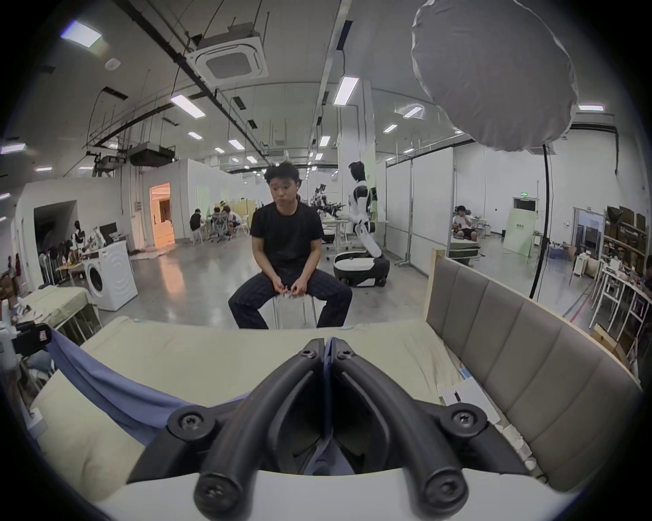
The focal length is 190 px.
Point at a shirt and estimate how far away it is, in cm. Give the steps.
Position in the image: (288, 236)
Edges: (253, 235), (322, 235)
Span in the image = 322 - 253 = 69 px
Real span: about 47.3 cm
Depth = focal length * real span / span in the image = 190 * 47.3 / 69 = 130.2 cm
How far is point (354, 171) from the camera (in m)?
2.161
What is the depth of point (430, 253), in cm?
249.6
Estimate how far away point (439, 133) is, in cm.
540.2
